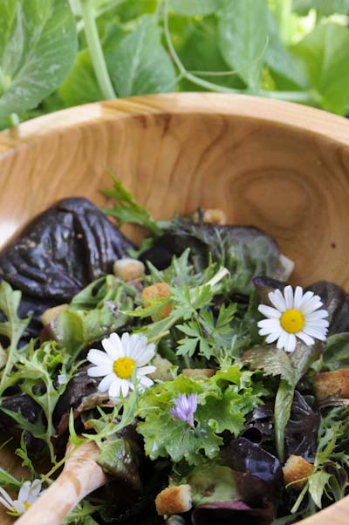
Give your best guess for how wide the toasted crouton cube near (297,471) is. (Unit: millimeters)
16

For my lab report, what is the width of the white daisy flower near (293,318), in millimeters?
42

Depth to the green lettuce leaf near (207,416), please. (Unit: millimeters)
625

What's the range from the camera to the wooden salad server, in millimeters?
599

